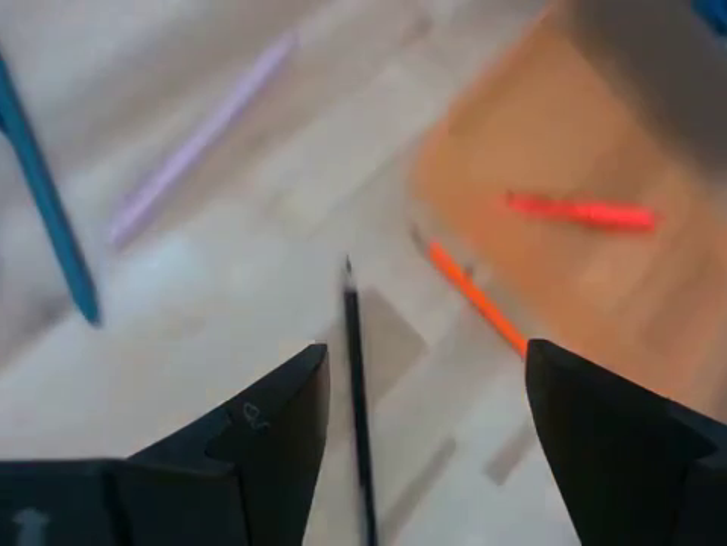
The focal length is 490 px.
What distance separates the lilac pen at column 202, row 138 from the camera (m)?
0.249
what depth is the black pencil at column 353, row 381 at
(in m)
0.256
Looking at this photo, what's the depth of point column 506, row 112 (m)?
0.309
